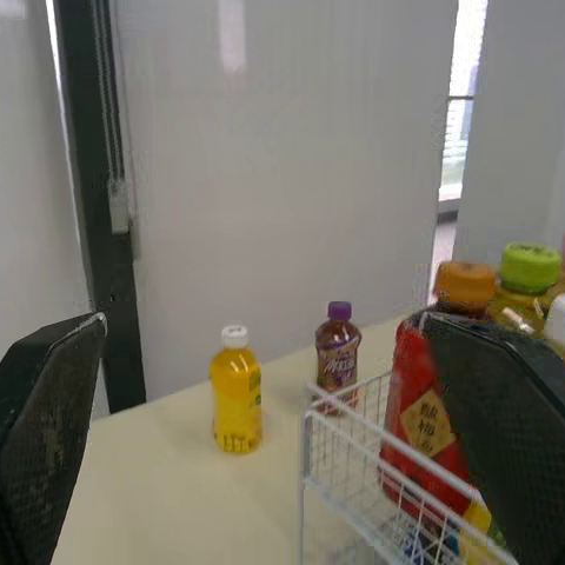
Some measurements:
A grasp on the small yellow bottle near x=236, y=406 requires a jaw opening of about 0.054 m.
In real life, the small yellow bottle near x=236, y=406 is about 0.154 m long.
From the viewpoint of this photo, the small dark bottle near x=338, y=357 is 0.580 m away.
